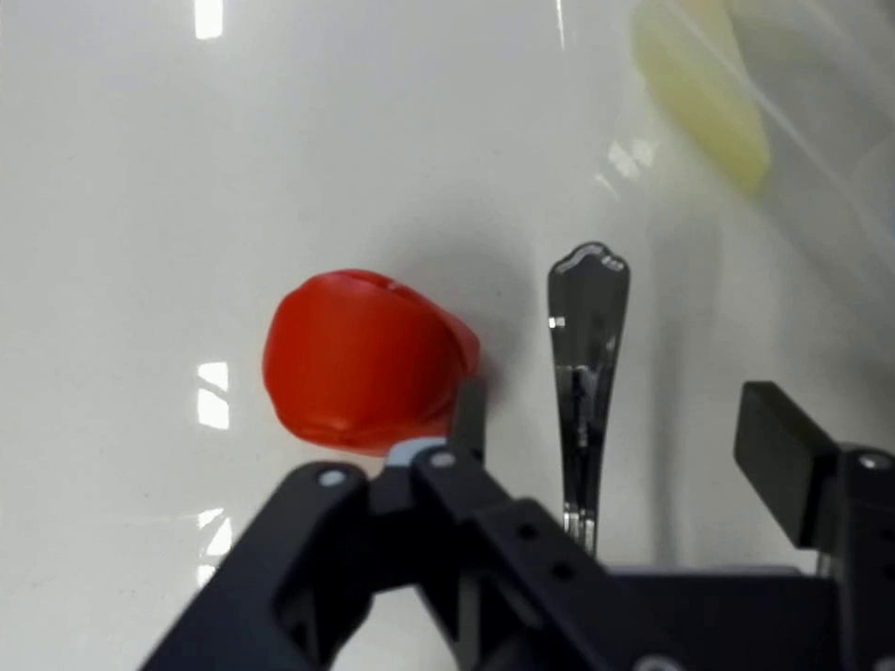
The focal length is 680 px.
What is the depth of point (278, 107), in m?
0.24
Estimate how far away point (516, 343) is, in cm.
21.5
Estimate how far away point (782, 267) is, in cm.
20.7
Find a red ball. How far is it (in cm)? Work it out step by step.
Position in the image: (363, 360)
Opposite edges: (326, 446), (400, 283)
Apparent size = √((400 - 326)² + (446 - 283)²) = 179 px
True size ≈ 4.7 cm
Depth = focal length · true size / apparent size = 680 · 4.7 / 179 = 17.9 cm
